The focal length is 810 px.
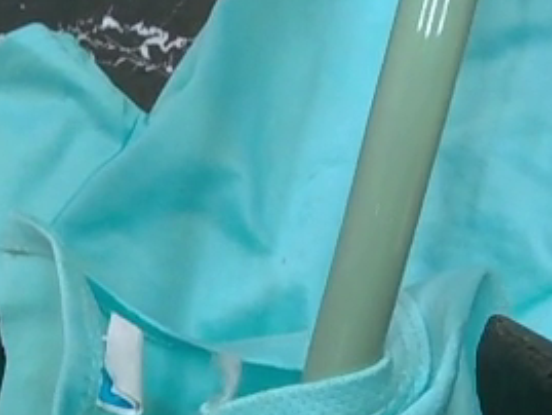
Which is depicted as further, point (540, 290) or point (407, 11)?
point (540, 290)

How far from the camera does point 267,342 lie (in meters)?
0.312

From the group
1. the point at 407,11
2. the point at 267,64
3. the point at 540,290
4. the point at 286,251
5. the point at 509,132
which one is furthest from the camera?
the point at 267,64

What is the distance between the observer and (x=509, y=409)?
0.131m

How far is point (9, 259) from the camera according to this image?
31.2cm

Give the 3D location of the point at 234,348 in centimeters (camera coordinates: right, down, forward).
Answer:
(-1.6, 5.4, 30.9)

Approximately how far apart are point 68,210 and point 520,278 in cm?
18.0

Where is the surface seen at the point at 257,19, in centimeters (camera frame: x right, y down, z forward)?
(-0.8, -8.1, 35.2)

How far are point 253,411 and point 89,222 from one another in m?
0.211

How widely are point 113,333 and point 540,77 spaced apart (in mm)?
186

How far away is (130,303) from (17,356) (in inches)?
1.94

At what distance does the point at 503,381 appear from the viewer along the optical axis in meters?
0.134

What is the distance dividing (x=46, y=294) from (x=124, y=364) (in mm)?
104

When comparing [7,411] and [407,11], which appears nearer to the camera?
[407,11]

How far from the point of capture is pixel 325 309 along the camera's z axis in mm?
132

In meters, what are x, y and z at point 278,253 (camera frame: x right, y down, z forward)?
(0.001, 0.019, 0.327)

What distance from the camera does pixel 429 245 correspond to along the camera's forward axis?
0.299m

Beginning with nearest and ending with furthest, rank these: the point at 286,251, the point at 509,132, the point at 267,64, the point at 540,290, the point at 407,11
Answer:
the point at 407,11 → the point at 540,290 → the point at 509,132 → the point at 286,251 → the point at 267,64

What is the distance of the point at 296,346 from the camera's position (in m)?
0.305

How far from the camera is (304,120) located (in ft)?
1.133

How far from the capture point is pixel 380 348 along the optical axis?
0.134 metres

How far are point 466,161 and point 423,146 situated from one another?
0.183 metres

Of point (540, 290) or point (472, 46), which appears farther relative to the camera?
point (472, 46)
